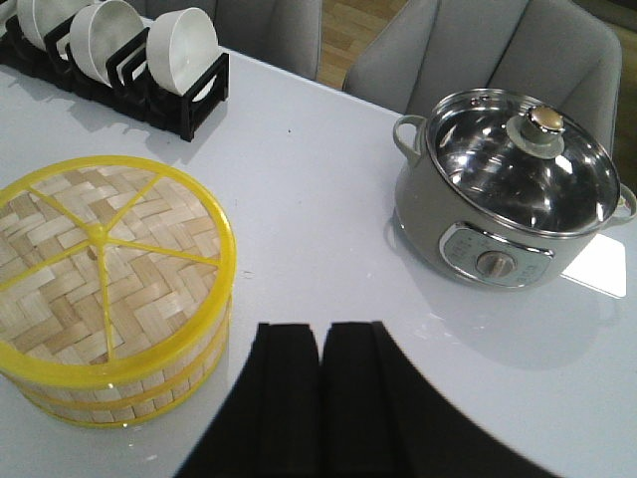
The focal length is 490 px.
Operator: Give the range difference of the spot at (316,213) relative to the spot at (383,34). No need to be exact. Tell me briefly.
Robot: Roughly -8 inches.
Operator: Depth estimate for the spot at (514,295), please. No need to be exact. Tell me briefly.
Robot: Looks like 26 inches.
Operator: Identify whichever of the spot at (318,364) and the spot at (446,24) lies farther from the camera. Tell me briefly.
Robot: It's the spot at (446,24).
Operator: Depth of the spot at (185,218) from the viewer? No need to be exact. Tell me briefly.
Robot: The camera is 18 inches from the spot at (185,218).
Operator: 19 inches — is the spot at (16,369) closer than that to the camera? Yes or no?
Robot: Yes
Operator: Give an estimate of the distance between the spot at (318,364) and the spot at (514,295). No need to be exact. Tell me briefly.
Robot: roughly 24 inches
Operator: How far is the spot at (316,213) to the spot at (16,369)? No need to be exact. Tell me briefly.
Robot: About 16 inches, straight-line.
